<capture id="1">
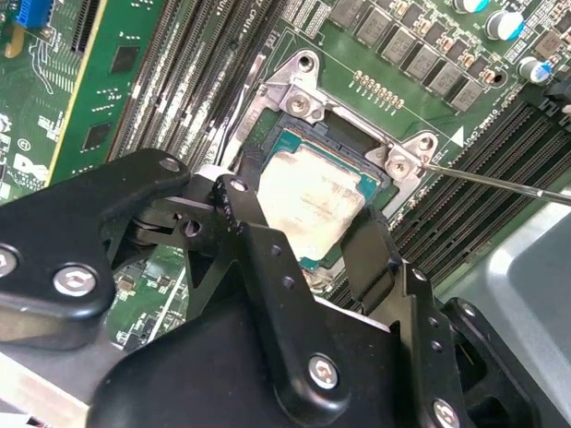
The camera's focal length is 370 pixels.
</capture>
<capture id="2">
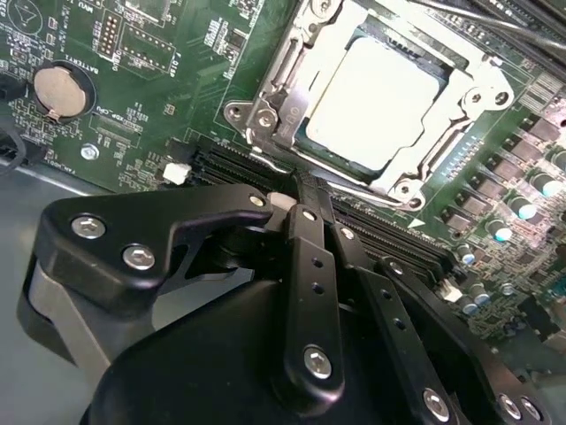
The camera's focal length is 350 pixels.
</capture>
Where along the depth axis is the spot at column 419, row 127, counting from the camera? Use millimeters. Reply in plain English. Looks like 143 millimeters.
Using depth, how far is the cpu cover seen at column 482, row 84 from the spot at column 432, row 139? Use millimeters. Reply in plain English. Around 27 millimeters.
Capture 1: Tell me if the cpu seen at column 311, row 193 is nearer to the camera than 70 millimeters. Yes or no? No
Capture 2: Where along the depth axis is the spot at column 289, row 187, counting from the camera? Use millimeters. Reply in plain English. Close to 152 millimeters.
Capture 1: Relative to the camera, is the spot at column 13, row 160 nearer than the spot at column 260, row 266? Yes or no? No
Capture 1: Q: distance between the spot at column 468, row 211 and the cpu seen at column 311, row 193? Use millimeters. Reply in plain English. About 71 millimeters, straight-line.
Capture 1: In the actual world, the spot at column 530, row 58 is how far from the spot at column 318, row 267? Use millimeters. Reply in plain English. Somewhere around 117 millimeters.
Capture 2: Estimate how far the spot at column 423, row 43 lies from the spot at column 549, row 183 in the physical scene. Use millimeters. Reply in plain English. 87 millimeters or so.
